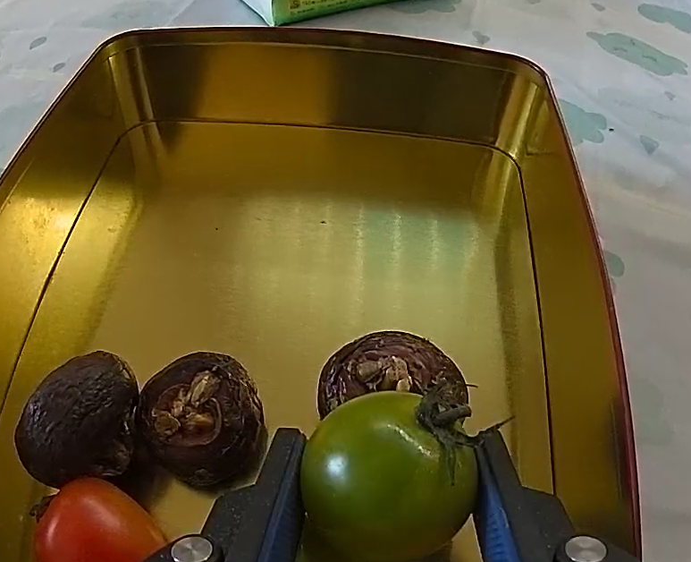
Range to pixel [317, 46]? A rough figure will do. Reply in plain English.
Somewhere near 200mm.
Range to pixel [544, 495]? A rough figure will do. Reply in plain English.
Somewhere near 87mm.
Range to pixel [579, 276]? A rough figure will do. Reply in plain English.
Somewhere near 145mm.
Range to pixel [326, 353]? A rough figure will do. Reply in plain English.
Somewhere near 173mm.
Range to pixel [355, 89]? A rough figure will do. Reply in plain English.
Somewhere near 215mm.
